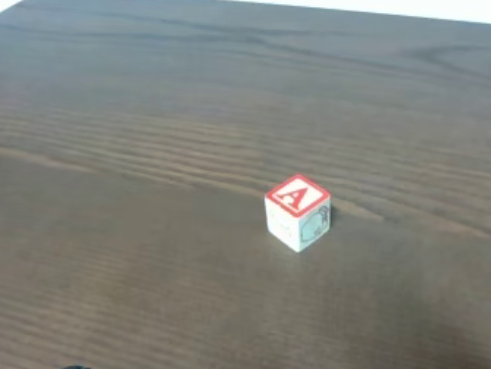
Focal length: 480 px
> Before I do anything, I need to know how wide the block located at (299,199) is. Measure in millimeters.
About 42 millimeters.
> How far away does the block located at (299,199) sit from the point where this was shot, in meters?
Estimated at 0.288 meters.
